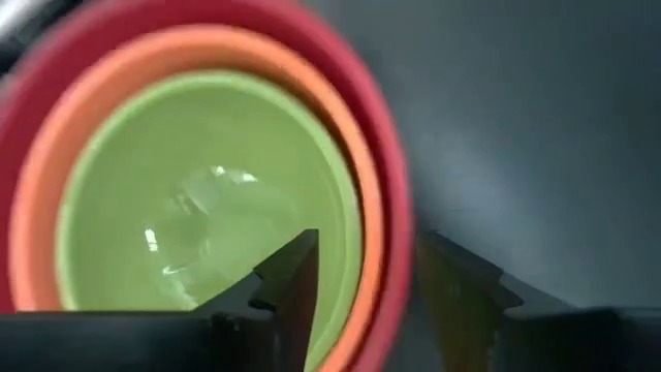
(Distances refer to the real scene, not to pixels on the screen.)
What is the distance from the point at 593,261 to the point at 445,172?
112mm

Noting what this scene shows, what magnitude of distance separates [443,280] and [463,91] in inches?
8.70

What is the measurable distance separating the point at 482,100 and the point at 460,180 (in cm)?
6.5

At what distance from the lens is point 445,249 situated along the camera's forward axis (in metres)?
0.086

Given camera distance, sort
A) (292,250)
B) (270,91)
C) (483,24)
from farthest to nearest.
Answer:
1. (483,24)
2. (270,91)
3. (292,250)

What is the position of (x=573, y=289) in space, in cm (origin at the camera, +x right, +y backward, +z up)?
(16.1, -22.0, -6.8)

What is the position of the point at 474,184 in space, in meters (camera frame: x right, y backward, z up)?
(0.107, -0.249, 0.002)

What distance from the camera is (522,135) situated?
0.246 metres

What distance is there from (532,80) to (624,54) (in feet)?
0.193

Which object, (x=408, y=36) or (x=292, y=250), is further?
(x=408, y=36)

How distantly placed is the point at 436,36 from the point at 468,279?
26.0cm

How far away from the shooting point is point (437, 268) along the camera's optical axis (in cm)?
8.4

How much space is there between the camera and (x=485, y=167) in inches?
9.81

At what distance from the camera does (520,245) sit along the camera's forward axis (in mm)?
234

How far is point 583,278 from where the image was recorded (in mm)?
219

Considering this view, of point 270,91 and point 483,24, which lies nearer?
point 270,91

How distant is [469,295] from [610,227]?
219 mm

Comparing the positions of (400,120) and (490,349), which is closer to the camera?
(490,349)

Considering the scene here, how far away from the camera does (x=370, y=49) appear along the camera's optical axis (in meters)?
0.285

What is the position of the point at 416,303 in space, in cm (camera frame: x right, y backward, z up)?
(5.6, -21.9, -7.6)

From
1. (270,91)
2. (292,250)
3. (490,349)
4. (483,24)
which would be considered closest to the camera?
(490,349)

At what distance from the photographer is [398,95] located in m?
0.274

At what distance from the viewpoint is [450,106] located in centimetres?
26.3
